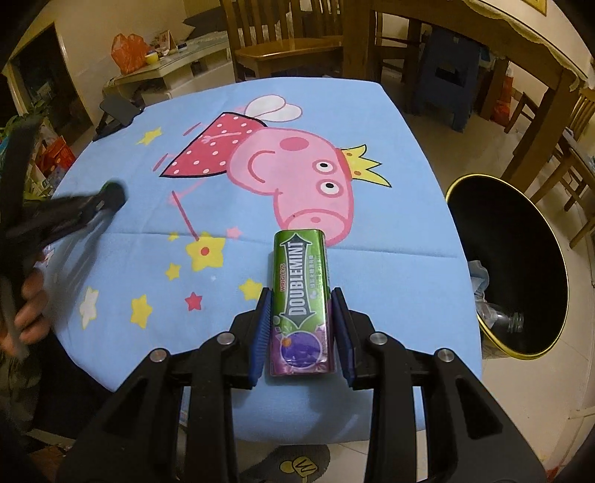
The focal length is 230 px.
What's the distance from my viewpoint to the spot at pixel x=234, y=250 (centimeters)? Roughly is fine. The camera is 15 centimeters from the spot at pixel x=234, y=250.
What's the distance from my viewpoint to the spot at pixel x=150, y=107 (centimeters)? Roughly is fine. The camera is 34 centimeters from the spot at pixel x=150, y=107.
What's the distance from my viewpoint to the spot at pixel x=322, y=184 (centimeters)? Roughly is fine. The camera is 18 centimeters from the spot at pixel x=322, y=184.
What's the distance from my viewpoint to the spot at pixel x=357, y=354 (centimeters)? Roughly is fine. The camera is 7 centimeters from the spot at pixel x=357, y=354.
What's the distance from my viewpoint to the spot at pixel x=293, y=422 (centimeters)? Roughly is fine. The camera is 9 centimeters from the spot at pixel x=293, y=422.
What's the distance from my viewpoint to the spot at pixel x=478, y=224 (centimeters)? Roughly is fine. The camera is 27 centimeters from the spot at pixel x=478, y=224.
